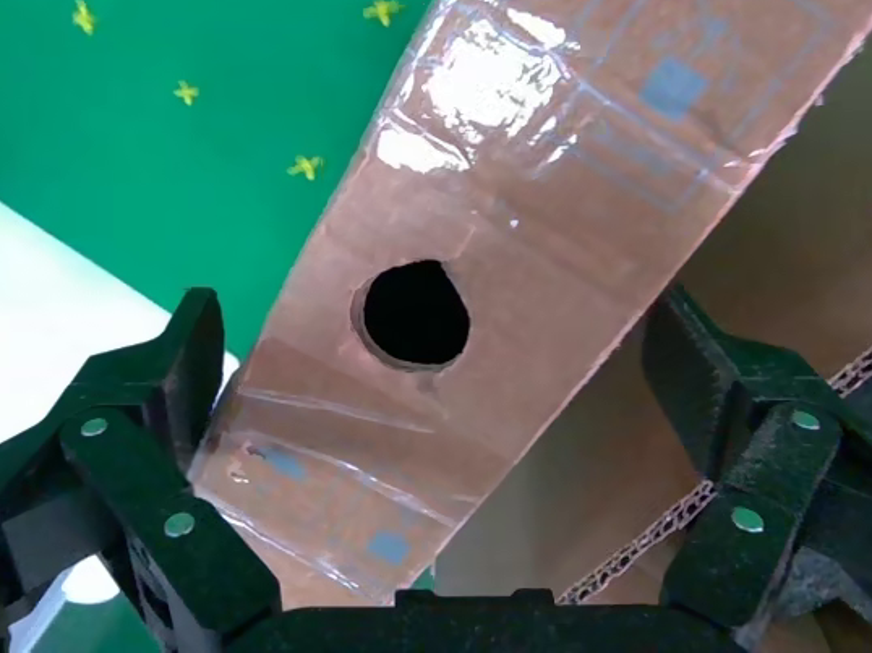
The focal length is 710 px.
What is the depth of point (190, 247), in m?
0.385
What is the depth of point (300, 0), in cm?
31.4
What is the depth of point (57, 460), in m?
0.103
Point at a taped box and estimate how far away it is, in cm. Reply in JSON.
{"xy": [660, 4], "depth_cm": 9.5}
